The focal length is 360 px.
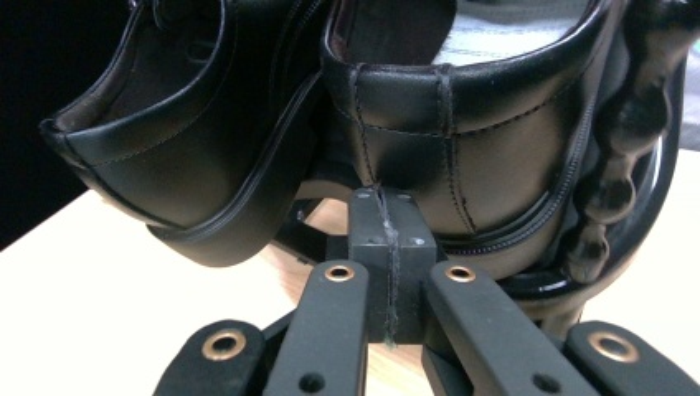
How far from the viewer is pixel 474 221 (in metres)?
0.11

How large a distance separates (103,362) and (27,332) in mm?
108

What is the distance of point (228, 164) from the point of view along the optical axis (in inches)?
6.50

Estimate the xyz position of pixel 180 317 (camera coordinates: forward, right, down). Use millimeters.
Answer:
(303, -143, 102)

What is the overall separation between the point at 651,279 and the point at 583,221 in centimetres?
16.4

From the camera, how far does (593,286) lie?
0.14 m

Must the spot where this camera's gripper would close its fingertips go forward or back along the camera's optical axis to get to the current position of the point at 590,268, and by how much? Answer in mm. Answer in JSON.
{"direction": "forward", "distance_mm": 20}

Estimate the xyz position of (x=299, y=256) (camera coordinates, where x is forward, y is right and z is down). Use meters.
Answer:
(0.309, -0.043, 0.051)

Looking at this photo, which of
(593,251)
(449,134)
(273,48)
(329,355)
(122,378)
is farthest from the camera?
(122,378)

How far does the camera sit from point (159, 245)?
37.4 centimetres

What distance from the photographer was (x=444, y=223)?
4.67 inches

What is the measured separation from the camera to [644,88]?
100 mm

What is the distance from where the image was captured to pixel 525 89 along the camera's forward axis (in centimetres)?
7.6

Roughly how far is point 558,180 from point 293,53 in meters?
0.13

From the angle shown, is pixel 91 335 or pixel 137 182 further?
pixel 91 335

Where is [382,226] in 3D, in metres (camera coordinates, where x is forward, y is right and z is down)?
(0.088, 0.008, 0.007)

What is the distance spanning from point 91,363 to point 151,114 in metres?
0.27

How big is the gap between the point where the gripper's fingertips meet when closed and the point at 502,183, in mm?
45

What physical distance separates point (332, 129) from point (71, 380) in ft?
0.96

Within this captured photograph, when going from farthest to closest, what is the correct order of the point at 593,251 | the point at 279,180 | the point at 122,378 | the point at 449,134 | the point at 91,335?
the point at 91,335, the point at 122,378, the point at 279,180, the point at 593,251, the point at 449,134

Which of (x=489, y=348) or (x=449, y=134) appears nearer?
(x=489, y=348)

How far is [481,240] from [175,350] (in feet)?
0.87

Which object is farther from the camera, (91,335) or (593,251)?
(91,335)

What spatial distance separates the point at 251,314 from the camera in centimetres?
28.8

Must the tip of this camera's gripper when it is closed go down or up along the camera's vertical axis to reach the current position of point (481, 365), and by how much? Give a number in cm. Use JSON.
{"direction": "down", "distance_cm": 1.8}

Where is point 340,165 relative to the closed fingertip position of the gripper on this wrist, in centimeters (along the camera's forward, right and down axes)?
(9.4, -1.4, -2.5)

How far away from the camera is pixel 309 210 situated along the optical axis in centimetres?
34.9
